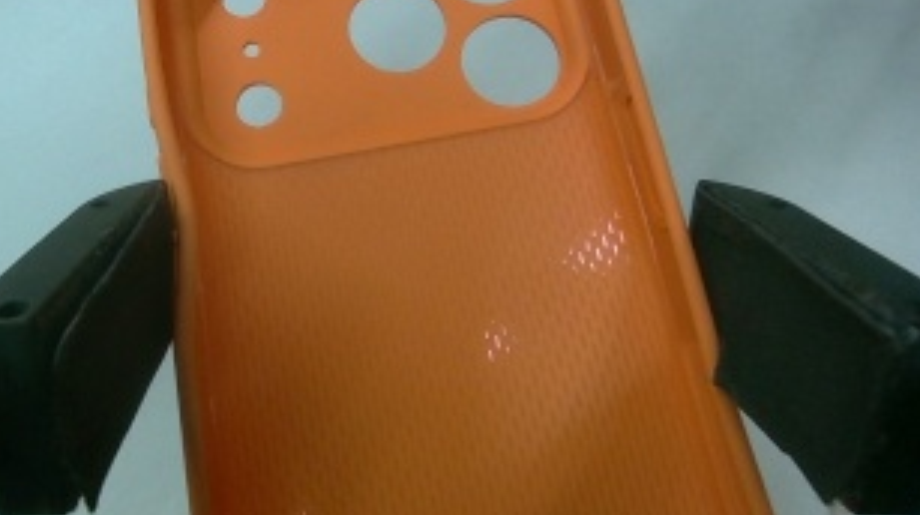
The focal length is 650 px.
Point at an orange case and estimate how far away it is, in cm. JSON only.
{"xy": [448, 333], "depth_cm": 9.1}
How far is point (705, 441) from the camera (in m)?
0.085
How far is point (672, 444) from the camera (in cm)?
8.5
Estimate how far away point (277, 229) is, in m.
0.095
